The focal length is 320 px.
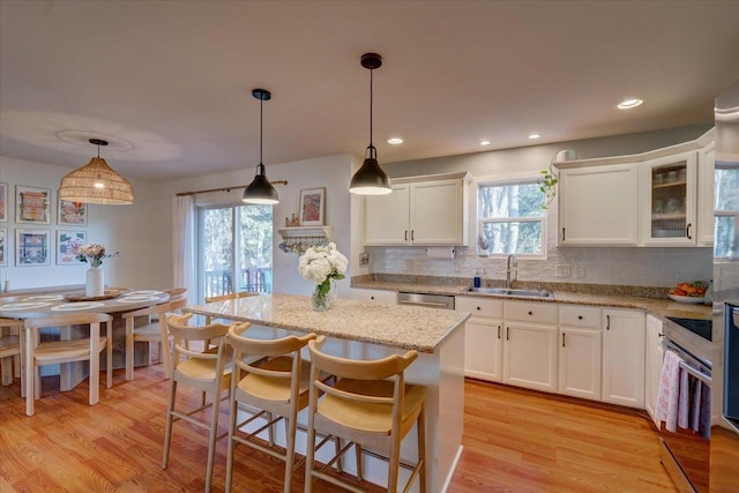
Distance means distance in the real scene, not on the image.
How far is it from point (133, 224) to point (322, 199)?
3.44 metres

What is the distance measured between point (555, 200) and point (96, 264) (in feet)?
16.3

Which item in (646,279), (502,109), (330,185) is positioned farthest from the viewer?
(330,185)

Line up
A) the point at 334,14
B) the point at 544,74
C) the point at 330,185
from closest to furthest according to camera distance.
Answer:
the point at 334,14, the point at 544,74, the point at 330,185

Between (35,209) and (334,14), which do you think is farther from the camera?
(35,209)

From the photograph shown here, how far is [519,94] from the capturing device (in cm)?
229

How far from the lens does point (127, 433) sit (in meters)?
2.33

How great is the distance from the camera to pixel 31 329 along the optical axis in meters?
2.66

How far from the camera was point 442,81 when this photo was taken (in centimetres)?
213

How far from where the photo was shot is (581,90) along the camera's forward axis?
7.28ft

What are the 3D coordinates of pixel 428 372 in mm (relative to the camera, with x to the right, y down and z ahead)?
(309, 653, 1677)

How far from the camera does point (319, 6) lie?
147cm

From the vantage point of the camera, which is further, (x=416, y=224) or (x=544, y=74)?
(x=416, y=224)

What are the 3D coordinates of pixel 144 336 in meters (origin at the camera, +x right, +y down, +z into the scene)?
(-2.34, 0.94, 3.37)

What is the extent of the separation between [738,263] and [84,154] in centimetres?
549

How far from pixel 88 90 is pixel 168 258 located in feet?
12.0

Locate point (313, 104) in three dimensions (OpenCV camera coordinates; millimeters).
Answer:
(-432, -1095, 2492)

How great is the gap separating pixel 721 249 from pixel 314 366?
167 cm

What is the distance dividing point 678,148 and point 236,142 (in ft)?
13.0

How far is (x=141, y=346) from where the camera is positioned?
363cm

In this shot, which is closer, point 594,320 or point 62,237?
point 594,320

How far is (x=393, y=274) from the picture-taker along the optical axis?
4.18 meters

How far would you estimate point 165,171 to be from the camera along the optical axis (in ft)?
15.4
